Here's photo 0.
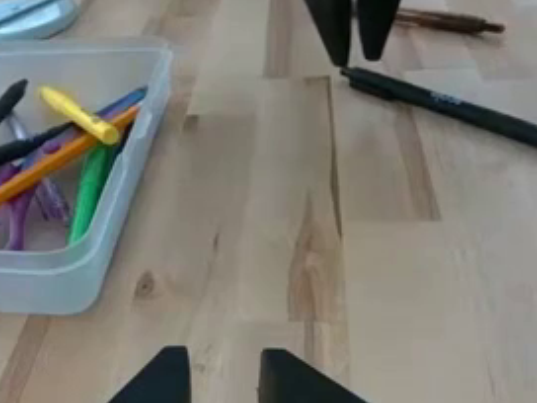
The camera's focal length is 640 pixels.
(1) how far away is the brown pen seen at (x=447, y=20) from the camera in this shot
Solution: 469 millimetres
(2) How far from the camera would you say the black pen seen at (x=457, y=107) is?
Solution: 371 millimetres
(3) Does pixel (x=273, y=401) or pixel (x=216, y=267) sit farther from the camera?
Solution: Pixel (x=216, y=267)
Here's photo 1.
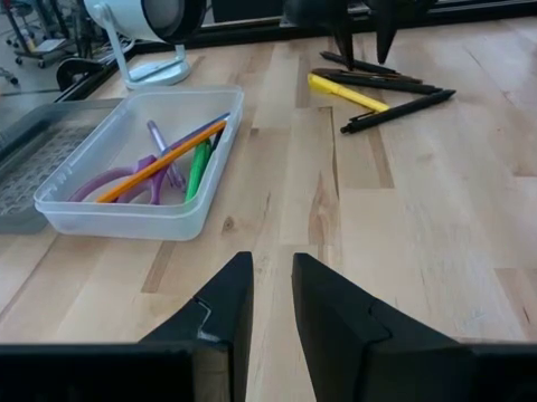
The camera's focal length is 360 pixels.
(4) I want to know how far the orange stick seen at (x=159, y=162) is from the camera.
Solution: 306 millimetres
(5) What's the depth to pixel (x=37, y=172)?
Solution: 358 millimetres
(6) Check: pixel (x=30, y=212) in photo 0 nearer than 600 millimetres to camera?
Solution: Yes
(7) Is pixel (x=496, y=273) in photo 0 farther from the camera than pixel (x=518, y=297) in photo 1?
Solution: Yes
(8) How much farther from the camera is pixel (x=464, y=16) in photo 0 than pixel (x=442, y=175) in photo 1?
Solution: 165 millimetres
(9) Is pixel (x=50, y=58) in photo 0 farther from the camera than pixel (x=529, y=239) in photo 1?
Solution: Yes
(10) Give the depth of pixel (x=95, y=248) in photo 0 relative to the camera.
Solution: 254 millimetres
